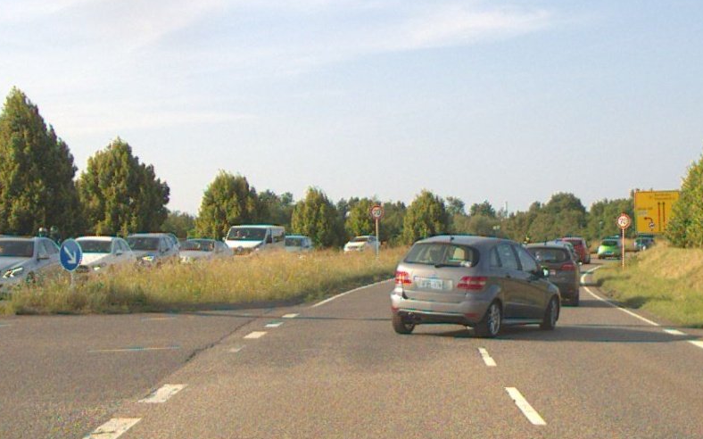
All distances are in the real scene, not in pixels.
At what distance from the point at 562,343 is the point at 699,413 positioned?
879 centimetres

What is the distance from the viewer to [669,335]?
2423 cm

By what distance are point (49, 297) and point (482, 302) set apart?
9277 mm

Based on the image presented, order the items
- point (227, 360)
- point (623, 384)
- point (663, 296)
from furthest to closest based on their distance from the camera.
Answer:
1. point (663, 296)
2. point (227, 360)
3. point (623, 384)

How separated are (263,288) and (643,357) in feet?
47.9

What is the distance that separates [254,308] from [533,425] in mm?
19229

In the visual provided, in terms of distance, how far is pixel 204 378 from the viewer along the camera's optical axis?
1574 centimetres

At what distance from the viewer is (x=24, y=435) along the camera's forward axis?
11146mm

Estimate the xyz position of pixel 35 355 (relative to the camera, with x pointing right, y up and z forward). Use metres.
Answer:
(-4.07, -1.67, 18.62)

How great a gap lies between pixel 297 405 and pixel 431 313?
9.62 meters

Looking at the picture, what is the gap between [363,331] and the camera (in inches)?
958

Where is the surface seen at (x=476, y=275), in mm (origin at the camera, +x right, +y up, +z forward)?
(1992, -846, 22751)

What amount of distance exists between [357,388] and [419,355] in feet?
14.6

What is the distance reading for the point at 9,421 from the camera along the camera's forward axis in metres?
12.1

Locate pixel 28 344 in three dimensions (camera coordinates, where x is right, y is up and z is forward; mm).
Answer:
(-4584, -1696, 20498)

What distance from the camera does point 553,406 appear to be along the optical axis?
1352 centimetres

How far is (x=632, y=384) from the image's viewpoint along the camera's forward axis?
51.8 ft

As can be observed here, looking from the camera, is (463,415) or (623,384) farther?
(623,384)

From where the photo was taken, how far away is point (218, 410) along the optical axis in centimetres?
1282

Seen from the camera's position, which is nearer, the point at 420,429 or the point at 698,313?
the point at 420,429

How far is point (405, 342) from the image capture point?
21830 millimetres

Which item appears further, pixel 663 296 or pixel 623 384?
pixel 663 296

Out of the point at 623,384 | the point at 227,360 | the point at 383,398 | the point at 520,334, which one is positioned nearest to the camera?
the point at 383,398
